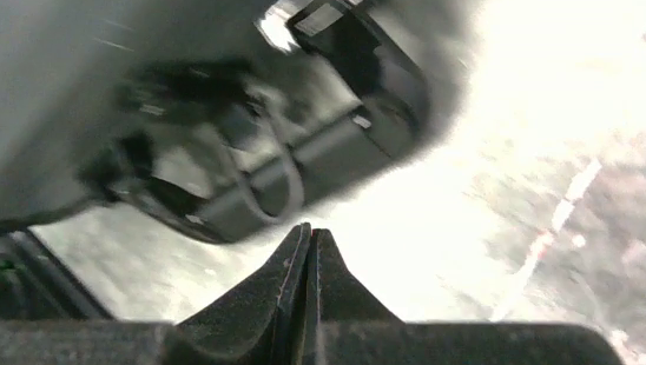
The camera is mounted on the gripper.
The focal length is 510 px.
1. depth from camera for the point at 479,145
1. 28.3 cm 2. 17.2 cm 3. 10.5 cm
2
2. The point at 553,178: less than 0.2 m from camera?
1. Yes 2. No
1
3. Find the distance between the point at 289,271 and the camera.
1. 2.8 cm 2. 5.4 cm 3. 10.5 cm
3
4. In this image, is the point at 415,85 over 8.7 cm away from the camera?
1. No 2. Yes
2
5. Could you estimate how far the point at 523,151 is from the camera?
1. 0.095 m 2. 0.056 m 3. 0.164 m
3
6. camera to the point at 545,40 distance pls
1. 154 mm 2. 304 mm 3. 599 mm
1
